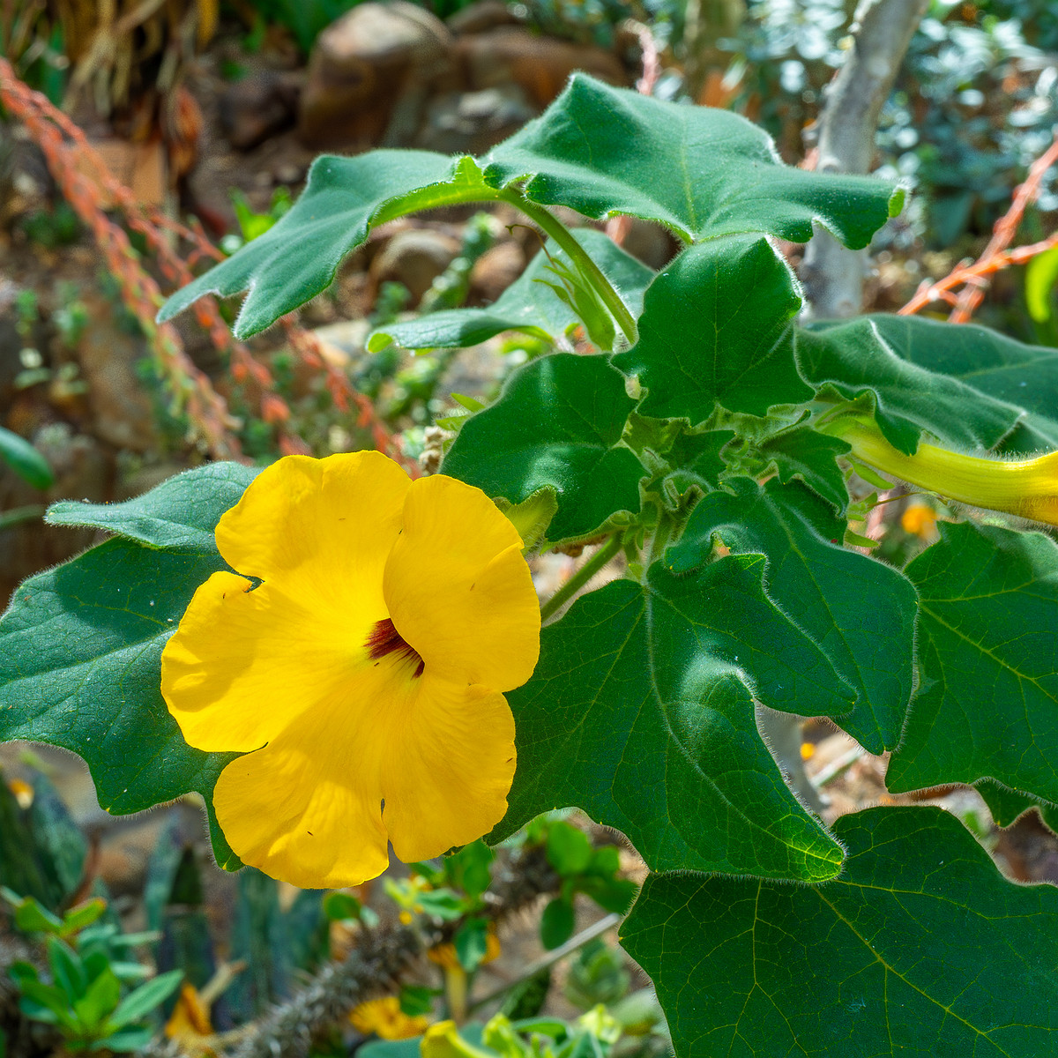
If you measured the large green leaf at (555,170) with a tape, what would you get along its longest side?
a. 14.4 cm
b. 6.5 cm
c. 9.7 cm
d. 21.6 cm

a.

The flower petal at (323,782) — real length?
a. 2.2 cm
b. 4.3 cm

b.

How about the yellow flower at (355,667), does it exceed 10 cm across?
a. Yes
b. No

b.

